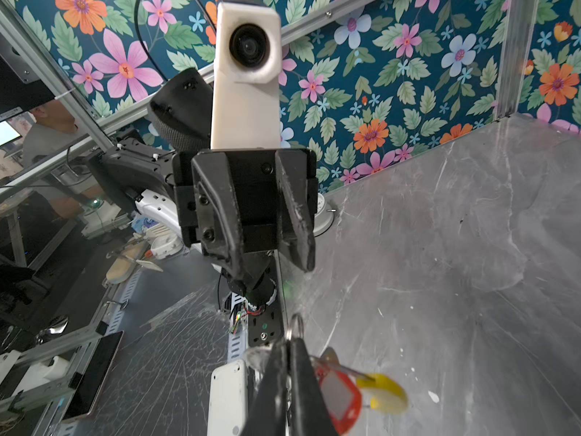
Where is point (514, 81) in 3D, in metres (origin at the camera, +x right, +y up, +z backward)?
(0.599, 0.343, -0.650)

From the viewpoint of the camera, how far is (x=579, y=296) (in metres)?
0.350

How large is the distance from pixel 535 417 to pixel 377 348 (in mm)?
182

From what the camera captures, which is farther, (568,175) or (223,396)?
(568,175)

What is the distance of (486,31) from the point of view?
1.956 ft

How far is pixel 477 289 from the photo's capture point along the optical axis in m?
0.405

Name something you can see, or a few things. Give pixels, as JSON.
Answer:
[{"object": "yellow sleeve", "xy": [386, 393]}]

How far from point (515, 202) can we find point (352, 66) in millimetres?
450

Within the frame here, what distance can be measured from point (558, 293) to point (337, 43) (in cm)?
60.1

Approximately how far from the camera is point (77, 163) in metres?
0.669

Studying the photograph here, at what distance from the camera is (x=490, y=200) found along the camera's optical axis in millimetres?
505

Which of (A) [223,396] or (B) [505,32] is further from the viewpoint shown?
(B) [505,32]

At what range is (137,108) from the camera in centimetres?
56.3

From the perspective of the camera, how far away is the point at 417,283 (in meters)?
0.446

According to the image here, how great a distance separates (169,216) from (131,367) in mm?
374

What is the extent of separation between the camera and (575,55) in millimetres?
510

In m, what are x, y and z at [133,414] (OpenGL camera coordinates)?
(-0.298, -0.345, -0.470)

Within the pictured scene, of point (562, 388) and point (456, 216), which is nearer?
point (562, 388)
